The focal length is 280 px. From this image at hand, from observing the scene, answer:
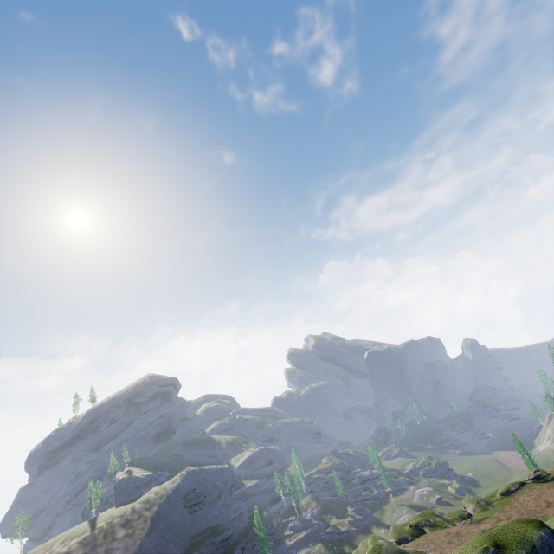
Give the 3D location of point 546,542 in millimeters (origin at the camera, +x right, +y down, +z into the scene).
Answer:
(23819, 23436, 24469)

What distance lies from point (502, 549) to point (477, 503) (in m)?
34.1

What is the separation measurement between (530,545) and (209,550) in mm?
84800

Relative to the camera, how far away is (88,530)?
255 feet

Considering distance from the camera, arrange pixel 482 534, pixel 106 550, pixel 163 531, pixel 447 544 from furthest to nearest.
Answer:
pixel 163 531, pixel 106 550, pixel 447 544, pixel 482 534

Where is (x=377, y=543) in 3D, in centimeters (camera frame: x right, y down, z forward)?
(1170, 3087, 3212)

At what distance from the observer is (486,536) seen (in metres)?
26.8

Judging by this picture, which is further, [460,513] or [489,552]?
[460,513]

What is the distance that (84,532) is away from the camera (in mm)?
77188

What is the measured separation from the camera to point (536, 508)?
4606cm

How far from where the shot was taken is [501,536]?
1034 inches

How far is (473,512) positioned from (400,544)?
15814mm

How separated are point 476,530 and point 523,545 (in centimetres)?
2585

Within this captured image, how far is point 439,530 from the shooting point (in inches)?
1788

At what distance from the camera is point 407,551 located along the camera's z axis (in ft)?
101

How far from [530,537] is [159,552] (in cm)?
8986

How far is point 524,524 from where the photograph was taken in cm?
2625

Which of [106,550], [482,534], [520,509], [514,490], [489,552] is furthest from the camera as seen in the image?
[106,550]

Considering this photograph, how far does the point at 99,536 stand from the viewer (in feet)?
249

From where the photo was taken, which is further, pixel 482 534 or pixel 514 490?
pixel 514 490

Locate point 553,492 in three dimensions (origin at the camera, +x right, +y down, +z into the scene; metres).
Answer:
(48.42, 37.66, 48.50)

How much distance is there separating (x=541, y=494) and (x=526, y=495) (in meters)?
2.19

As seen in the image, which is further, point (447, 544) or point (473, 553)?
point (447, 544)
